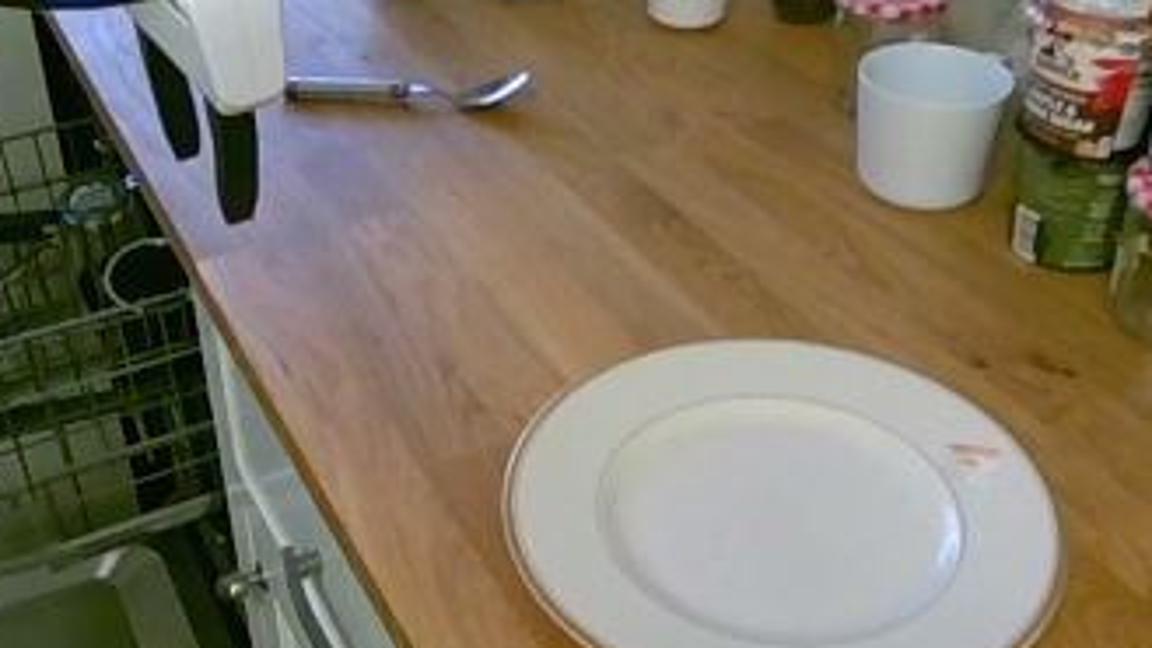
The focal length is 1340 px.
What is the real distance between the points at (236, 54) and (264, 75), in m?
0.019
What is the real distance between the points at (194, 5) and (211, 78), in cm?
3.9
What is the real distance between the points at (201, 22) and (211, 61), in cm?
2.0
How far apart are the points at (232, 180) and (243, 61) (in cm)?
10.7
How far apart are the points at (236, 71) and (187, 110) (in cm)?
16.7
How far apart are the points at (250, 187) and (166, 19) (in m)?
0.107
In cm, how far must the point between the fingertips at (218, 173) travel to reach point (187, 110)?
4.8
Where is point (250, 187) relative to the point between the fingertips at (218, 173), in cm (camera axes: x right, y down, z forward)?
2.9, 1.1, -4.1
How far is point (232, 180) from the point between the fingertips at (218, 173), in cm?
5.7
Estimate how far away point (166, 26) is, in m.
0.731
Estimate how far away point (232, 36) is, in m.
0.670
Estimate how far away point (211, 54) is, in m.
0.669
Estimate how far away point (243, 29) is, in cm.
67.2
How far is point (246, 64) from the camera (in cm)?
68.0
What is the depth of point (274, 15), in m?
0.678
